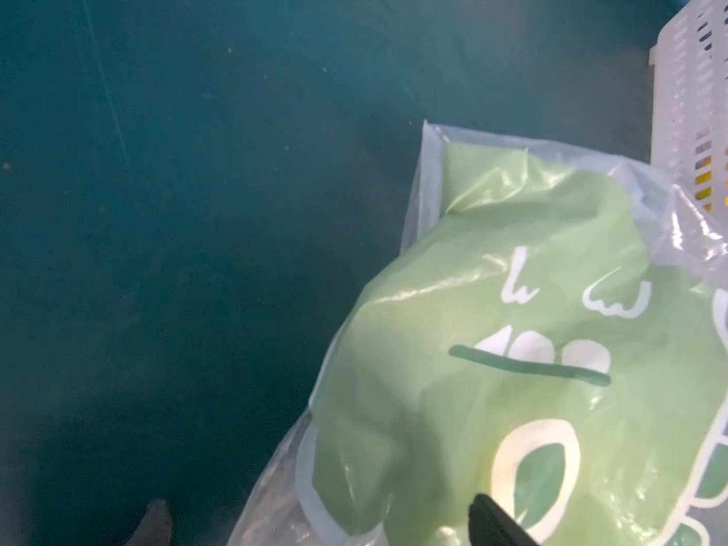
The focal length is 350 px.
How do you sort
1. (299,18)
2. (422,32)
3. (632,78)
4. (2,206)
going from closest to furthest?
(2,206), (299,18), (422,32), (632,78)

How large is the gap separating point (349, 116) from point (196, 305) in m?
0.09

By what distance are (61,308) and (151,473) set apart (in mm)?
47

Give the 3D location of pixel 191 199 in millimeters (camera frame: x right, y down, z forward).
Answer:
(-53, -21, 101)

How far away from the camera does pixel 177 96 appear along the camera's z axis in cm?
10.3

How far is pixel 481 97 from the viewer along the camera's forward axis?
18.1 centimetres

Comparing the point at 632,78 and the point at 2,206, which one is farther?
the point at 632,78

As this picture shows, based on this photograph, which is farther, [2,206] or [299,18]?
[299,18]

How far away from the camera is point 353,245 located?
13.0cm

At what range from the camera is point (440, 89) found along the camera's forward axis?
166 mm

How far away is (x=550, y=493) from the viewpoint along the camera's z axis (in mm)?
108

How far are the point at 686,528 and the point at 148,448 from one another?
175 millimetres

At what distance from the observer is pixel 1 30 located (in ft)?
0.27

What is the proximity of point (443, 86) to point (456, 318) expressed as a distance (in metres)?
0.12

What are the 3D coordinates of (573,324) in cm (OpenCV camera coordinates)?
(6.3, 1.5, 11.4)

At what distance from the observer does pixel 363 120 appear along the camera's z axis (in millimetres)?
140

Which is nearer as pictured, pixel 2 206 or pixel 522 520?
pixel 2 206

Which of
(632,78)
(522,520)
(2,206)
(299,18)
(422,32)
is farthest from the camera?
(632,78)

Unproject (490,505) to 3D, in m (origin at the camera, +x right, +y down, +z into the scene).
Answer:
(0.028, 0.049, 0.079)

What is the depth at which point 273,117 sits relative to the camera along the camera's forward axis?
0.12 metres

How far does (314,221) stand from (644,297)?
0.11m

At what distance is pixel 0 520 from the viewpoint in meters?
0.07

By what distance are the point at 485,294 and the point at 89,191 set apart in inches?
4.34
